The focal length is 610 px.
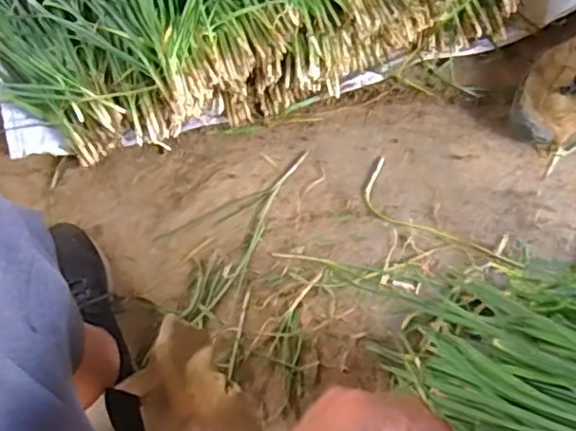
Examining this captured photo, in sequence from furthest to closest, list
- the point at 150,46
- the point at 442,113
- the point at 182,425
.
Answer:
1. the point at 442,113
2. the point at 150,46
3. the point at 182,425

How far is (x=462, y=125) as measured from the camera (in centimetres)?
83.5

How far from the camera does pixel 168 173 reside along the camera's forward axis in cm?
80.3

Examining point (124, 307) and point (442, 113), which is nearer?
point (124, 307)

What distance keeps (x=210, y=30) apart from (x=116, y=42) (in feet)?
0.39

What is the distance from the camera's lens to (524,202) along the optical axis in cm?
81.6

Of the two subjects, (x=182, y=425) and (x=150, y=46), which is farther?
(x=150, y=46)

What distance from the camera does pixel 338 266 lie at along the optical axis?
78.3cm

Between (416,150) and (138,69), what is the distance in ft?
1.25

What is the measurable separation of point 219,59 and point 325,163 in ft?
0.67

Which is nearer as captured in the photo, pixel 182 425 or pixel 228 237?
pixel 182 425

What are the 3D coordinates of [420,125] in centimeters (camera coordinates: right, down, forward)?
(18.0, -12.4, 83.3)

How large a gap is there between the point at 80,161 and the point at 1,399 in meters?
0.49

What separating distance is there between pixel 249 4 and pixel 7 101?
34.5cm

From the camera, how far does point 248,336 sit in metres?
0.76

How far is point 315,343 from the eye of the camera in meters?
0.77

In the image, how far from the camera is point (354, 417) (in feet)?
0.99

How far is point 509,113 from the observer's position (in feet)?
2.72

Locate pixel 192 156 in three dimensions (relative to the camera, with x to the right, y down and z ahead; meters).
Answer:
(-0.129, -0.081, 0.815)

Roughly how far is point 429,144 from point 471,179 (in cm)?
7.2

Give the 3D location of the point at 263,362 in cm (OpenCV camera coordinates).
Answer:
(-3.0, 17.4, 76.0)

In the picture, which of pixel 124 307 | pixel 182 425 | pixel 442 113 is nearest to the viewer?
pixel 182 425

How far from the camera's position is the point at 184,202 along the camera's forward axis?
795 mm
